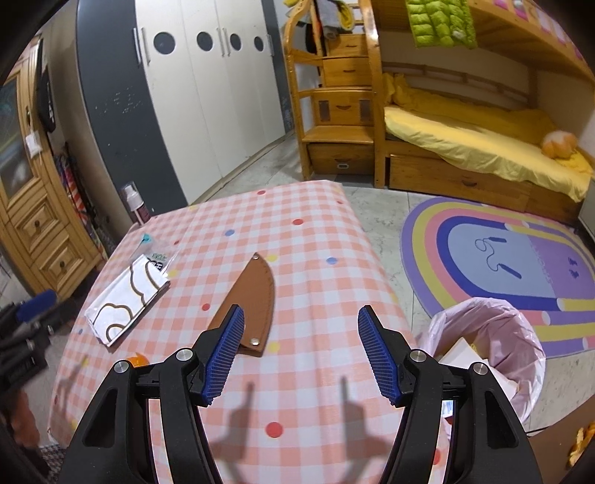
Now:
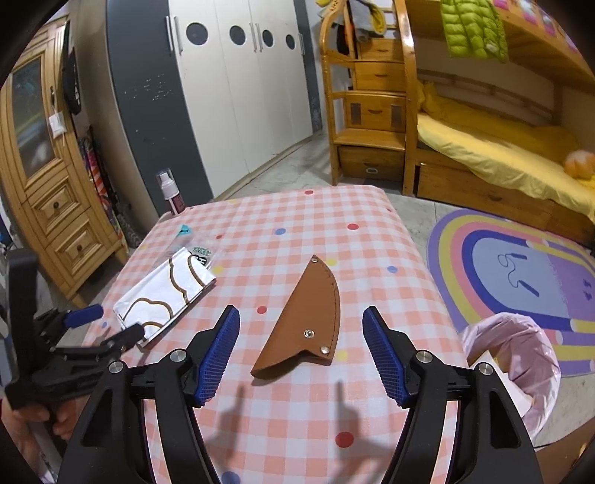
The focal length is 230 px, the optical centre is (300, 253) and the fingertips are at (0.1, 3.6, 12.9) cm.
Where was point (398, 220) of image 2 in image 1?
[348, 212]
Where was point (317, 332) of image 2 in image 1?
[248, 324]
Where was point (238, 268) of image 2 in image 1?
[189, 270]
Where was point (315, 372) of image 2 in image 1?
[247, 363]
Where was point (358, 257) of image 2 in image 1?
[299, 251]
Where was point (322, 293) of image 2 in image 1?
[259, 288]
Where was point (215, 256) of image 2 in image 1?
[170, 261]
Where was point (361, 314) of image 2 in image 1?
[296, 307]
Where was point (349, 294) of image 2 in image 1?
[286, 288]
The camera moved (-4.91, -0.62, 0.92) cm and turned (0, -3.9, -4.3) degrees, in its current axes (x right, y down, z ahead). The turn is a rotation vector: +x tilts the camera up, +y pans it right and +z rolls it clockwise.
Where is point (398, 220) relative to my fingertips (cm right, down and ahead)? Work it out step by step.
Match in image 1: (348, 212)
Lens distortion: too large to triangulate
Estimated depth ≈ 32.5 cm
Right of the camera ≈ 14.9 cm
Down from the camera ≈ -5.0 cm
From the fingertips = (right, down, depth) - fingertips = (14.9, -5.0, 32.5) - (0.1, 3.6, 12.9) = (14.8, -8.6, 19.6) cm
Is that point where the fingertips would close? no
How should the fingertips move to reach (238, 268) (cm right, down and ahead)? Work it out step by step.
Match in image 1: (189, 270)
Lens distortion: too large to triangulate
Estimated depth ≈ 26.7 cm
Right of the camera ≈ -7.4 cm
Down from the camera ≈ 1.8 cm
From the fingertips = (right, down, depth) - fingertips = (-7.4, 1.8, 26.7) - (0.1, 3.6, 12.9) = (-7.5, -1.8, 13.8) cm
Is that point where the fingertips would close? no
